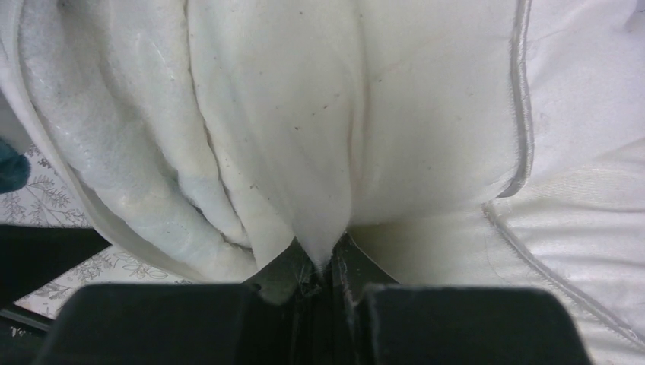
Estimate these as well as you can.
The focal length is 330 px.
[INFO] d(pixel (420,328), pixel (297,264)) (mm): 65
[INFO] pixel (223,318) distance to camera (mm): 31
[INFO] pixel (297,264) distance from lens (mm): 92
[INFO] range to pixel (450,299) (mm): 32
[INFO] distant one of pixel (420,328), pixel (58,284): pixel (58,284)
